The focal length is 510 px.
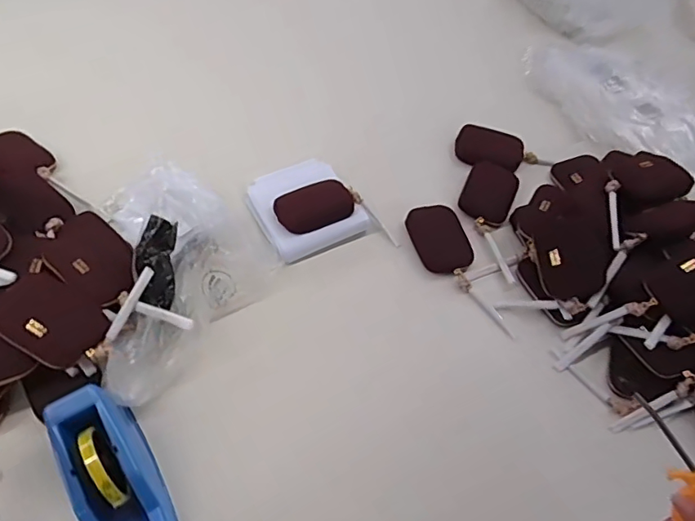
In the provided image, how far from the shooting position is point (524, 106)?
107.2 cm

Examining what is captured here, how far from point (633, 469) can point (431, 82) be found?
64.8 centimetres

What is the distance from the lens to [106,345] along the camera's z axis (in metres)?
0.597

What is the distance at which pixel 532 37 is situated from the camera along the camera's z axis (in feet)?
3.672

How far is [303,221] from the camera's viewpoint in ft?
2.499

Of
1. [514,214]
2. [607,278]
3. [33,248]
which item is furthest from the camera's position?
[514,214]

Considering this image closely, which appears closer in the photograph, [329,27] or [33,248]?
[33,248]

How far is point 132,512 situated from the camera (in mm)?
520

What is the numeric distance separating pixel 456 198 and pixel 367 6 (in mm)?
379

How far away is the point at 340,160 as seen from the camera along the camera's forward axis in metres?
0.877

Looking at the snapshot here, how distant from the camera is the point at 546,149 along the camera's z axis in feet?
3.552

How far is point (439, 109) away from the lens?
0.885 metres

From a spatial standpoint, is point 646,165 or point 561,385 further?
point 646,165

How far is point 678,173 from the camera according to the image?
82.4 cm

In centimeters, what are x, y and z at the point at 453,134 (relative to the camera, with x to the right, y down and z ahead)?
(18.7, -22.3, 90.0)

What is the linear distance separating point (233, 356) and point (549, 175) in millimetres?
616

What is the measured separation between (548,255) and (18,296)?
0.700 metres

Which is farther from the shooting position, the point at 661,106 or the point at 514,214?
the point at 661,106

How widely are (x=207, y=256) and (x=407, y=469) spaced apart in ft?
1.314

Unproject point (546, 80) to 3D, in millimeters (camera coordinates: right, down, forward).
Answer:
(399, -361, 1026)

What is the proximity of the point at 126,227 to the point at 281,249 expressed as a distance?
234mm

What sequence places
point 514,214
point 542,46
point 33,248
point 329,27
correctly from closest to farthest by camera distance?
point 33,248 < point 514,214 < point 329,27 < point 542,46

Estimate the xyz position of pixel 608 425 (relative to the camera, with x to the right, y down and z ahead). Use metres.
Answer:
(0.345, 0.218, 0.676)
